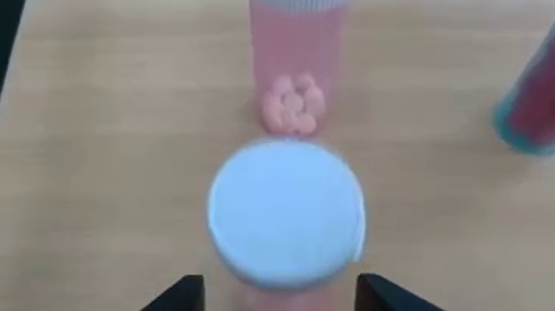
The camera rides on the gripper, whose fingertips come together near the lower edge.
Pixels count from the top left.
end effector lateral offset to the white-capped pink bottle at (285, 250) ... 4 millimeters to the left
Wrist camera up/down from the gripper's centerline toward the white-capped pink bottle at (285, 250) ... up
